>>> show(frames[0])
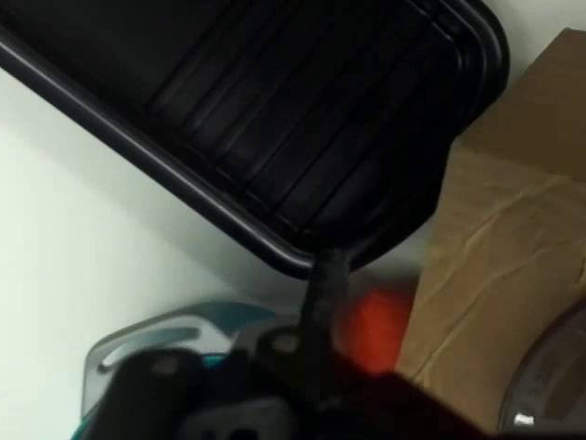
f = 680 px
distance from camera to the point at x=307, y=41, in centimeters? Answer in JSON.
{"value_cm": 32.3}
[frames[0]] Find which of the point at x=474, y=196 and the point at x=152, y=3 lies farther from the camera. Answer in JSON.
{"value": "point at x=152, y=3"}
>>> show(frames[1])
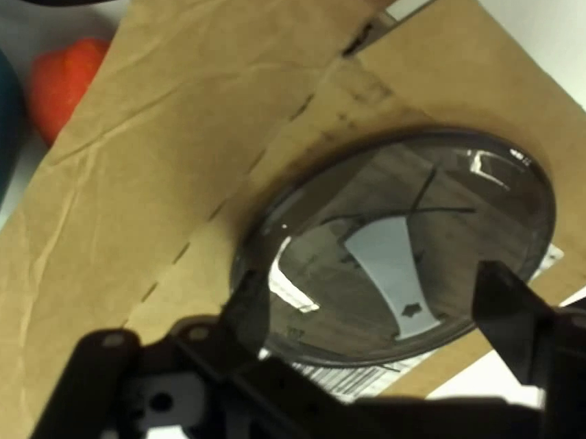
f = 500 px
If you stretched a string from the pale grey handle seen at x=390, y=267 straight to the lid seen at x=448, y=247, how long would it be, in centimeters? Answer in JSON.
{"value_cm": 2.1}
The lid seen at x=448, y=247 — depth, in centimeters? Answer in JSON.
{"value_cm": 17.6}
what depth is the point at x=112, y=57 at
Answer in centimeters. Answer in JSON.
{"value_cm": 15.0}
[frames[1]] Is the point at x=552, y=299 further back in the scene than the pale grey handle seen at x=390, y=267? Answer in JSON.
{"value": true}
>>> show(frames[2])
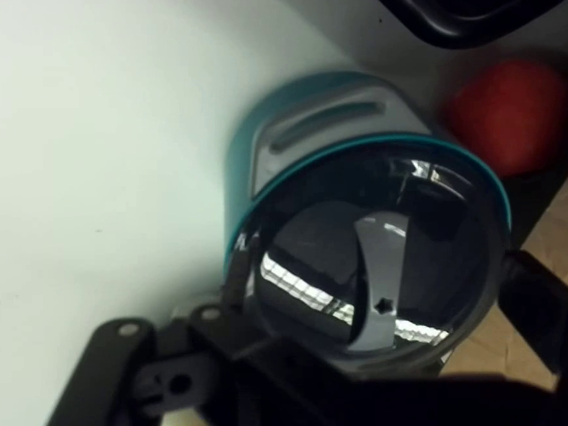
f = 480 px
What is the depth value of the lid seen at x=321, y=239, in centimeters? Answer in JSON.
{"value_cm": 16.9}
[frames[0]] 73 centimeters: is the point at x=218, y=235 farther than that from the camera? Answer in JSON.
{"value": false}
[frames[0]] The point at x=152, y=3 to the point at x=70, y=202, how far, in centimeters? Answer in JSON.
{"value_cm": 9.9}
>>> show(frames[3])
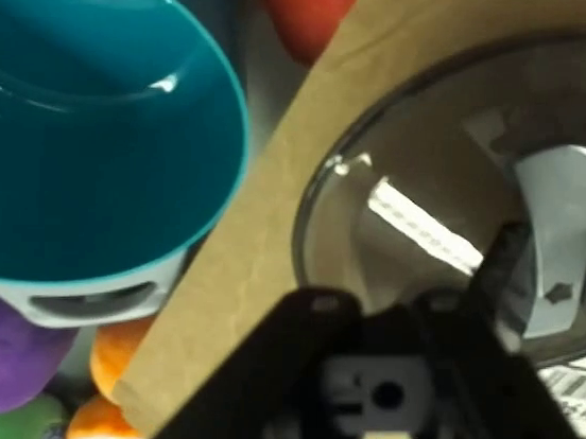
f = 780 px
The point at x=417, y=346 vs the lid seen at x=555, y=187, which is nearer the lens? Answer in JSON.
{"value": "point at x=417, y=346"}
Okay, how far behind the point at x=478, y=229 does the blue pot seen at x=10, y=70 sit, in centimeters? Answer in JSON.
{"value_cm": 10.4}
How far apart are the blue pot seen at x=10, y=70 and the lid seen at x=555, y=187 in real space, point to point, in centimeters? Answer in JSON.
{"value_cm": 19.8}
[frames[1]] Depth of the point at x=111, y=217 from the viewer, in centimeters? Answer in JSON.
{"value_cm": 16.1}
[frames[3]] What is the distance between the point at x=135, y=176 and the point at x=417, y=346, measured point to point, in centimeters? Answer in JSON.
{"value_cm": 17.1}
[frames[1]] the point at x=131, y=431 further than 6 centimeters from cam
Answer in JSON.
{"value": true}
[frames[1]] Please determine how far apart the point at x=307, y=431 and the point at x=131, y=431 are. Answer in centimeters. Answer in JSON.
{"value_cm": 3.1}
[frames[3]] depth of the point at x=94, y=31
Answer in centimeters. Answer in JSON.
{"value_cm": 27.0}
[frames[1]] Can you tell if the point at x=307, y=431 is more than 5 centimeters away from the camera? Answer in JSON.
{"value": true}
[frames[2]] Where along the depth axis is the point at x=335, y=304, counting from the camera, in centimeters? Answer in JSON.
{"value_cm": 18.1}
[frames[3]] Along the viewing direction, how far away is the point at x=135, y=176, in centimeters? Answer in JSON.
{"value_cm": 26.7}
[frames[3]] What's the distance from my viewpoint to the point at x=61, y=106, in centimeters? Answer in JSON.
{"value_cm": 28.6}
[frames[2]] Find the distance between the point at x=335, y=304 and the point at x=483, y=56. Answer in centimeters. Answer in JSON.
{"value_cm": 14.1}
